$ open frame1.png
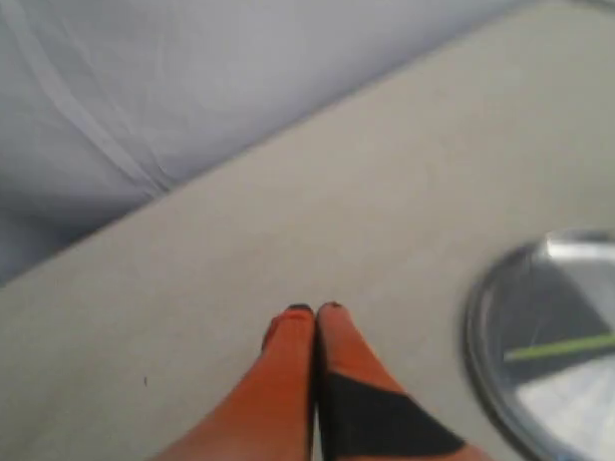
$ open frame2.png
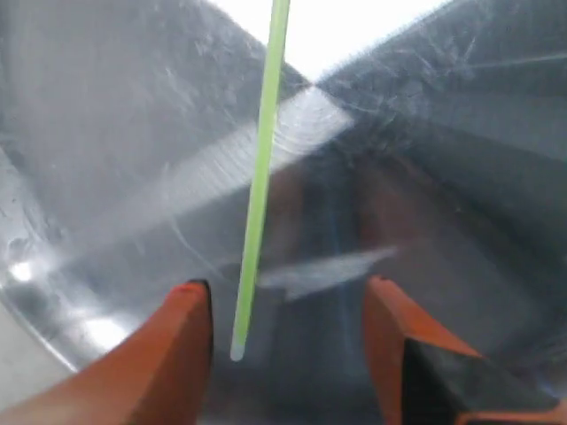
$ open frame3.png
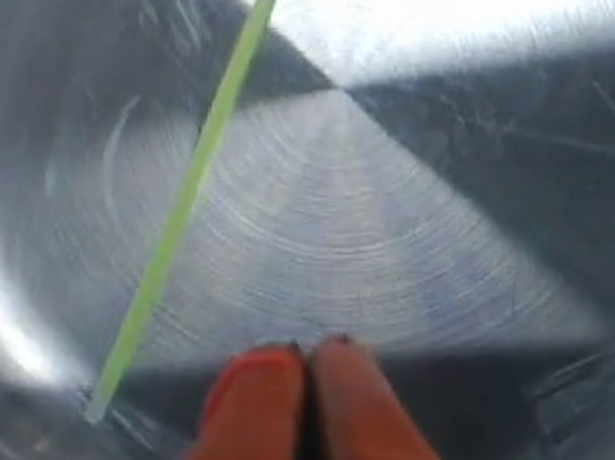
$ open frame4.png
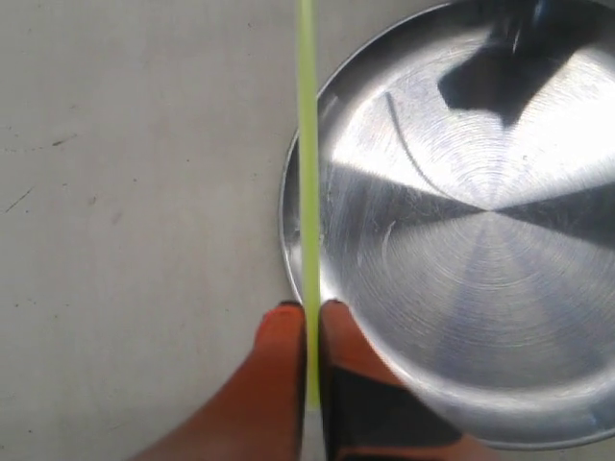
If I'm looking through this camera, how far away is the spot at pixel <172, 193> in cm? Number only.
34.9
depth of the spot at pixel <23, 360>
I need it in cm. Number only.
37.0
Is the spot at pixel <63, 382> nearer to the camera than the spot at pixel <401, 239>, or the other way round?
spot at pixel <401, 239>
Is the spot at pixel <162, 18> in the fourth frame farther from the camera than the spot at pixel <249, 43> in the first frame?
no
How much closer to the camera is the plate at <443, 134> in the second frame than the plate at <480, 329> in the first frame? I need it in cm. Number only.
31.6
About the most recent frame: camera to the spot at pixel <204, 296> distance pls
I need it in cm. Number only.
33.4
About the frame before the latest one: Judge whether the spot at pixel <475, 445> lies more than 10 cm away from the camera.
yes
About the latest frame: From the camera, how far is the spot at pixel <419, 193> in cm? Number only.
30.1
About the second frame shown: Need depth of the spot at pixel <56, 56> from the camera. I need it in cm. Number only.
14.8
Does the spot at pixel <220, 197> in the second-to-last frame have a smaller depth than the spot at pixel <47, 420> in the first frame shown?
yes
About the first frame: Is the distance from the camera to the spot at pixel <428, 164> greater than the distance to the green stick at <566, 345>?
yes
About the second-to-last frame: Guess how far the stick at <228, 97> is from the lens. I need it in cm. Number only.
26.7
